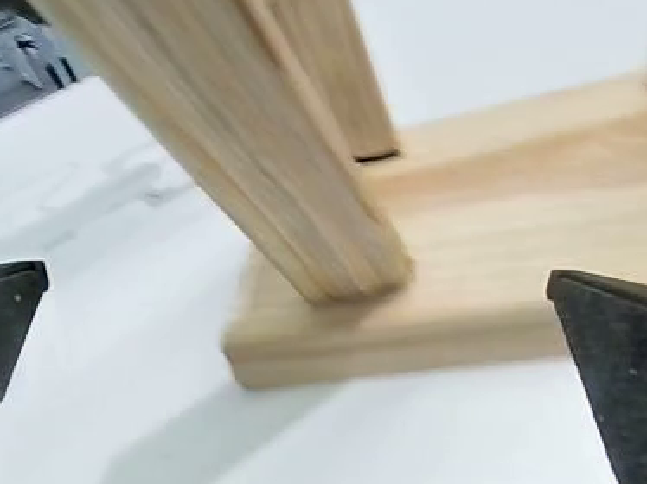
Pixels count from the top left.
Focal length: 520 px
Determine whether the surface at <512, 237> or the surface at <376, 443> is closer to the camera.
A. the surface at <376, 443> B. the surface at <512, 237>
A

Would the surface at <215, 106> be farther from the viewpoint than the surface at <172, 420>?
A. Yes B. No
B

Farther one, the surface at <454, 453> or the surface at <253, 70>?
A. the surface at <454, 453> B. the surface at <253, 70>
A

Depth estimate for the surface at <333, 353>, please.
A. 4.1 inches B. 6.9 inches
B

